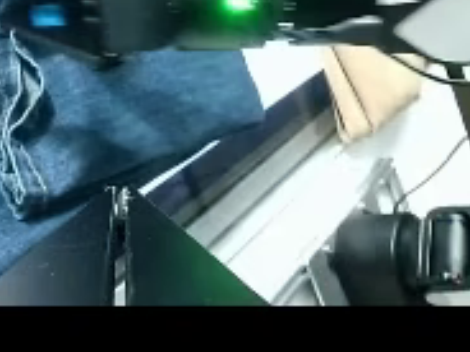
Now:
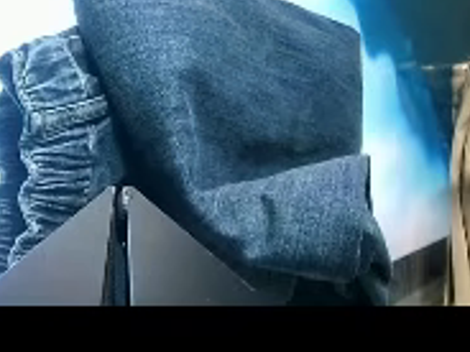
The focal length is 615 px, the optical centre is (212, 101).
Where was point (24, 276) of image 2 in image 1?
on the gripper
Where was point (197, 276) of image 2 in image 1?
on the gripper
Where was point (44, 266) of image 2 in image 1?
on the gripper
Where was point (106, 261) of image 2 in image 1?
on the gripper
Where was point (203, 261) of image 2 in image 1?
on the gripper
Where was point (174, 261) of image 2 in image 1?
on the gripper
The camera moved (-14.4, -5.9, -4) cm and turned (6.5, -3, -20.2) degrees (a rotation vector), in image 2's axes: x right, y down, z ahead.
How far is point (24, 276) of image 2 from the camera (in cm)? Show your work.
Match in image 1: it moves with the camera, so can't triangulate
Depth: about 10.9 cm
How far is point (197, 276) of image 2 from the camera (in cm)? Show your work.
Match in image 1: it moves with the camera, so can't triangulate
Depth: about 10.9 cm
